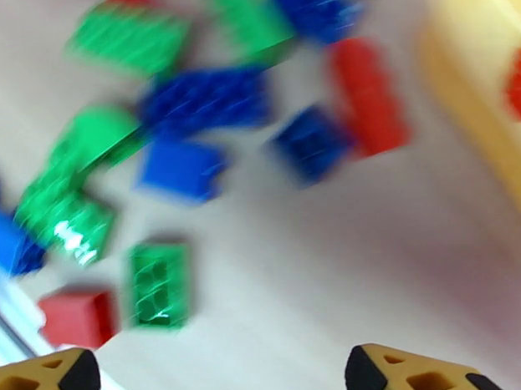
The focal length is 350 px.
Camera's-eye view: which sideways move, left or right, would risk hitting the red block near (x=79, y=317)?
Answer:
left
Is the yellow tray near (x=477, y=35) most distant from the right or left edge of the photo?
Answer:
left
